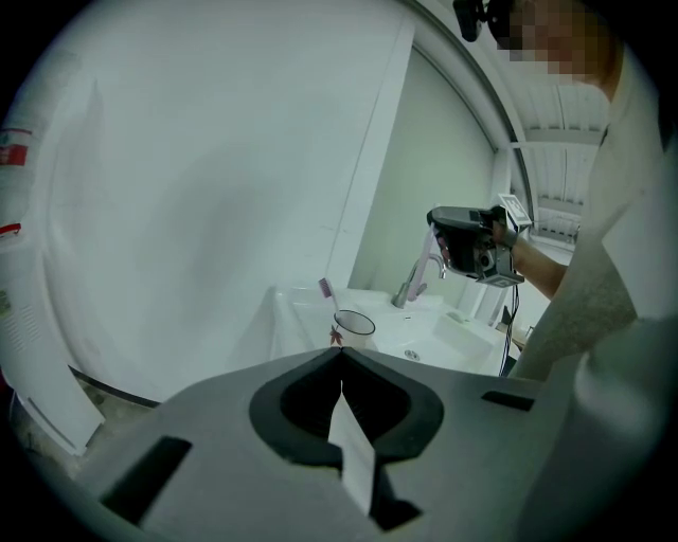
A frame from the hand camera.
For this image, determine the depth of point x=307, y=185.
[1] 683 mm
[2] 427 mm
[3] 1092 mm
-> 2
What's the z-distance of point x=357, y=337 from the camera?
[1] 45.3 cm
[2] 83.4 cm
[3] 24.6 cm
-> 3
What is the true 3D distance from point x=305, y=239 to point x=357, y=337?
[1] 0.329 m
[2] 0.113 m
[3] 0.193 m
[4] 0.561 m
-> 1
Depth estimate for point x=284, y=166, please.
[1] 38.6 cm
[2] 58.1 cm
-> 1
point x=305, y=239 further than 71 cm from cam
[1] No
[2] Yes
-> 1
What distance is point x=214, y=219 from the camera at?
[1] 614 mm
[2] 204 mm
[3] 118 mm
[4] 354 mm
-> 4
